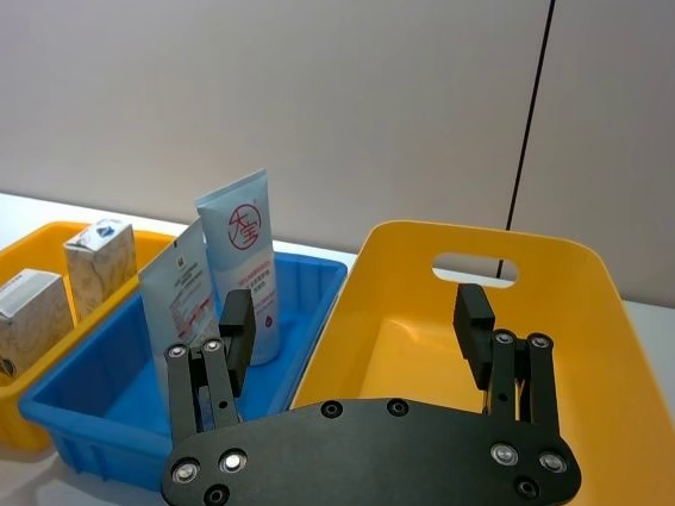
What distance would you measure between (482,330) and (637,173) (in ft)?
1.29

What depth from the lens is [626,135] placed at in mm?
438

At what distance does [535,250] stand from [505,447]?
0.31m

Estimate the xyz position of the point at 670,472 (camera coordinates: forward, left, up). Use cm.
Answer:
(23.1, -16.6, -10.9)

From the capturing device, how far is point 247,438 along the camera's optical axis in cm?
11.6

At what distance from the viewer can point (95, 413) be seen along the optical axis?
0.37 meters

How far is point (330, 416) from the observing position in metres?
0.12

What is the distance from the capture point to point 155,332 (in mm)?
289

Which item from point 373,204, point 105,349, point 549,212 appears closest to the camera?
point 105,349

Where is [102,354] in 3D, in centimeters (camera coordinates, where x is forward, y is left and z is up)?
(37.5, 18.9, -8.2)

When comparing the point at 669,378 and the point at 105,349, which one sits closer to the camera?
the point at 105,349

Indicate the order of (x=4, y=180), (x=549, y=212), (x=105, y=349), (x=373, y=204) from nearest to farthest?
(x=105, y=349)
(x=549, y=212)
(x=373, y=204)
(x=4, y=180)

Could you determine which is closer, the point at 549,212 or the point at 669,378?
the point at 669,378

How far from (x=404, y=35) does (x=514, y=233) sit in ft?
0.73

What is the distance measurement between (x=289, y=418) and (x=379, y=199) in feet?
1.50

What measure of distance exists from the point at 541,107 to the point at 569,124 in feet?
0.10

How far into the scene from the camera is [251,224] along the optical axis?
37.8 cm

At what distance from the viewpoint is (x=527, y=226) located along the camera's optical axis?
1.698ft

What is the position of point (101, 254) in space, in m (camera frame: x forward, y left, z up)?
(0.429, 0.218, -0.001)

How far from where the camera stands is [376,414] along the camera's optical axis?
120 mm

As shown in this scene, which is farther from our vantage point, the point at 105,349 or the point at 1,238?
the point at 1,238

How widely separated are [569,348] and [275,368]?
26.0 cm

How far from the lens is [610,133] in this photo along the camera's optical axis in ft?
1.45
